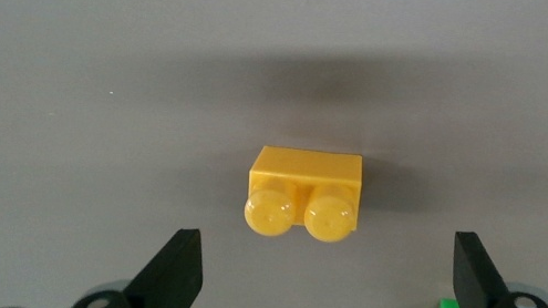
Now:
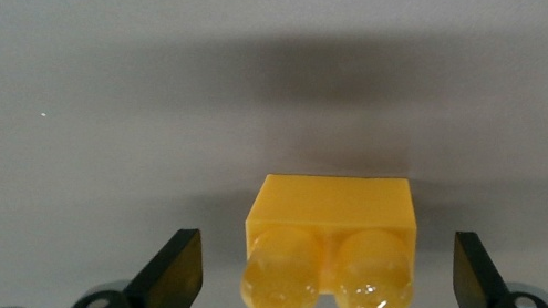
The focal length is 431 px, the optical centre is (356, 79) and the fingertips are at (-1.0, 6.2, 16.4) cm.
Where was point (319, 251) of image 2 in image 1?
[297, 194]
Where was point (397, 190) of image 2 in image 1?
[354, 161]
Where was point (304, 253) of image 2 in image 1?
[287, 194]
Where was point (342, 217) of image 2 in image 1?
[314, 175]
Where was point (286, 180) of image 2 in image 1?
[277, 150]
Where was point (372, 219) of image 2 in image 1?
[334, 178]
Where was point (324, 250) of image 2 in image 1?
[300, 194]
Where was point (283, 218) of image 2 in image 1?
[274, 173]
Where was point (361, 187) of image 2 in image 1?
[329, 158]
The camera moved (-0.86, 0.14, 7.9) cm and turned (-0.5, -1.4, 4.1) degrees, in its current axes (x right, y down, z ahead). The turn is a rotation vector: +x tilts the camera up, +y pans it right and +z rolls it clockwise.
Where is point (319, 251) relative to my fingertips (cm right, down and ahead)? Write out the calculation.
Same point in image 1: (297, 194)
Lens distortion: small
Corrected for the turn = (297, 194) rotated by (0.5, 1.4, -4.1) degrees = (316, 193)
Disparity in y = 193 − 251 = -58 px
Pixels from centre = 193 − 79 = 114 px
Depth = (focal length × move down − pixels from centre × move ahead) ÷ disparity = (431 × 0.14 − 114 × 7.9) ÷ (-58) = (60.34 − 900.6) ÷ (-58) = -840.26 ÷ (-58) = 14.5 cm
Right of the camera = (x − centre x) × depth ÷ focal length = (319 − 356) × 14.5 ÷ 431 = -1.2 cm
Down from the camera = (y − centre y) × depth ÷ focal length = (251 − 79) × 14.5 ÷ 431 = 5.8 cm
From the fingertips = (right, down, depth) − fingertips = (-1.2, 5.8, 14.5) − (-1.0, 6.2, 16.4) = (-0.2, -0.4, -1.9) cm
Would closing now pinch that exact spot? yes
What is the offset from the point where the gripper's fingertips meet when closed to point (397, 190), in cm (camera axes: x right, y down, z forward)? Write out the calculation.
Same point in image 1: (354, 161)
Lens distortion: small
Corrected for the turn = (354, 161) rotated by (0.5, 1.4, -4.1) degrees = (370, 157)
Disparity in y = 157 − 190 = -33 px
Pixels from centre = 157 − 79 = 78 px
Depth = (focal length × move down − pixels from centre × move ahead) ÷ disparity = (431 × 0.14 − 78 × 7.9) ÷ (-33) = (60.34 − 616.2) ÷ (-33) = -555.86 ÷ (-33) = 16.8 cm
Right of the camera = (x − centre x) × depth ÷ focal length = (397 − 356) × 16.8 ÷ 431 = 1.6 cm
Down from the camera = (y − centre y) × depth ÷ focal length = (190 − 79) × 16.8 ÷ 431 = 4.3 cm
From the fingertips = (right, down, depth) − fingertips = (1.6, 4.3, 16.8) − (-1.0, 6.2, 16.4) = (2.6, -1.9, 0.4) cm
Would closing now pinch that exact spot? maybe
